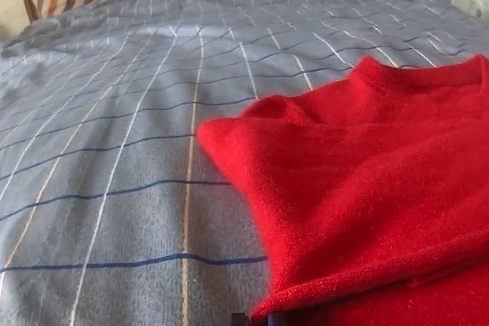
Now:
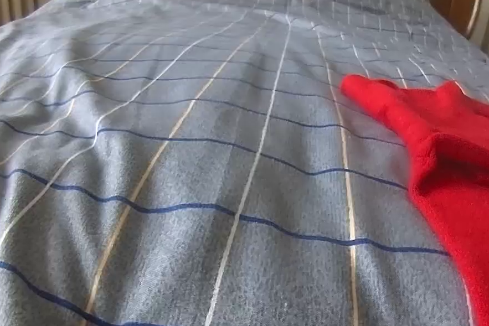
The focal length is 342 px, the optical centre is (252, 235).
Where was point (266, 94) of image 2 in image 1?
[94, 208]
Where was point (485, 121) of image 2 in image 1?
[427, 103]
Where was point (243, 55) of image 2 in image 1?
[85, 132]
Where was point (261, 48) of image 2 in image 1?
[114, 105]
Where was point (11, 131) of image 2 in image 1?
out of view
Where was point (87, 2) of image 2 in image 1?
out of view
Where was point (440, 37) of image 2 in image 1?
out of view
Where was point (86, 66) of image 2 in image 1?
out of view
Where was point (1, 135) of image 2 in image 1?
out of view
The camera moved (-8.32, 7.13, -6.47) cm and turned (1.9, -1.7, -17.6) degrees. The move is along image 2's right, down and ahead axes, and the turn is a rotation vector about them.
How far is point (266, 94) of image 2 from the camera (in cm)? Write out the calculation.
Match in image 1: (94, 208)
Lens distortion: too large to triangulate
Depth ≈ 23.5 cm
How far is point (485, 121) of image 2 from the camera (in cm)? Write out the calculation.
Match in image 1: (427, 103)
Lens distortion: too large to triangulate
Depth ≈ 27.7 cm
